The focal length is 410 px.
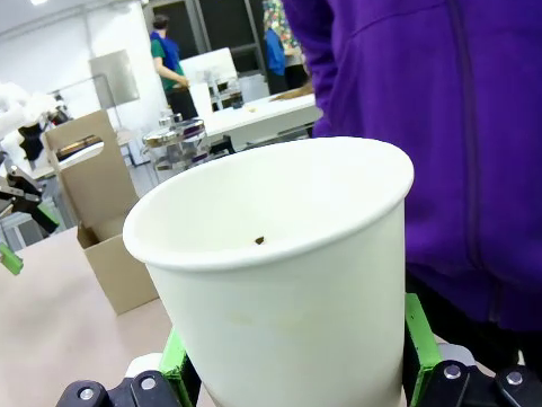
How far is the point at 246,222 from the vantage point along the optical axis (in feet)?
0.49

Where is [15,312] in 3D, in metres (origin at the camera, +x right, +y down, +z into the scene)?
(-0.378, 0.159, 0.510)

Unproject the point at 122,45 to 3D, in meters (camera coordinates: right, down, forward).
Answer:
(-2.238, -2.377, 5.613)

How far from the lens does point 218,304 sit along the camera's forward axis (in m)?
0.08

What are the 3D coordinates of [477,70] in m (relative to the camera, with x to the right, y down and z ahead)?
(0.122, -0.080, 0.215)

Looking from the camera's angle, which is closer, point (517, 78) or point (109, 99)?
point (517, 78)

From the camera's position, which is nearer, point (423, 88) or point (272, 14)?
point (423, 88)

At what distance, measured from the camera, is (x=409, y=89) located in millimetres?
257

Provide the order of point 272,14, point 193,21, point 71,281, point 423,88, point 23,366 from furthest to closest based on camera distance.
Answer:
point 193,21, point 272,14, point 71,281, point 23,366, point 423,88

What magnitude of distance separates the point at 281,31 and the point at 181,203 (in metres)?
4.50

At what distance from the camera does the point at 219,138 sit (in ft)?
5.11

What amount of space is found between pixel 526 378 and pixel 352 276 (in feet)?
0.18

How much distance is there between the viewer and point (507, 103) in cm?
20.7

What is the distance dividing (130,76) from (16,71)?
5.858 feet

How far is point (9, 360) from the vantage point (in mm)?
398

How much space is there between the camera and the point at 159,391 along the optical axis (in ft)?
0.30

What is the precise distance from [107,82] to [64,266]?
5755 millimetres

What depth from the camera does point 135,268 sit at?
0.45 metres

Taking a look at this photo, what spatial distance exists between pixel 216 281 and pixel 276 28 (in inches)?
179.19

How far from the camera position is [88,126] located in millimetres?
464

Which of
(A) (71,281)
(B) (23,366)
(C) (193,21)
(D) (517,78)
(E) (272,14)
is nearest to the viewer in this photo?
(D) (517,78)

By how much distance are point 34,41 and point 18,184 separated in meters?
6.07

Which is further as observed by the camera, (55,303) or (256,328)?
(55,303)
